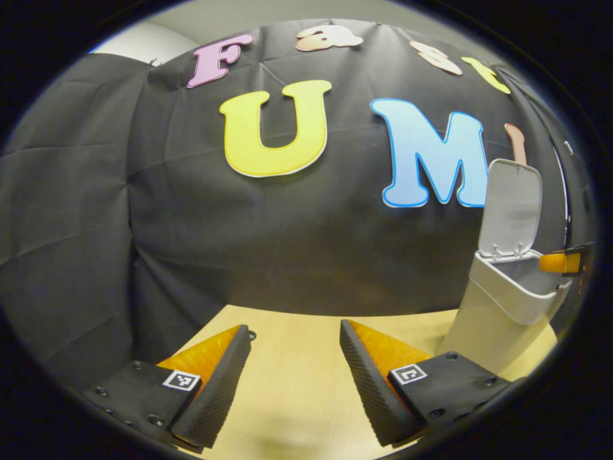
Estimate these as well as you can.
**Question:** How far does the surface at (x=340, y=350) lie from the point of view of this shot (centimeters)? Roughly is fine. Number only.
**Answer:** 44

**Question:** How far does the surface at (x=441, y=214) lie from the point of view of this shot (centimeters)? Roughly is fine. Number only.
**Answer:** 42

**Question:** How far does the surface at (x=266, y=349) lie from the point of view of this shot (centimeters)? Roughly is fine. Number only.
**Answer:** 44

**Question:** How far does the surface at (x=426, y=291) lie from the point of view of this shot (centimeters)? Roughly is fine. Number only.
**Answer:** 49

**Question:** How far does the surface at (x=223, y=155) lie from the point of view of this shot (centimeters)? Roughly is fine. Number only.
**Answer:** 54

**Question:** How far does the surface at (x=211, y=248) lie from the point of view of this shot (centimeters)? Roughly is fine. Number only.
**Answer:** 60

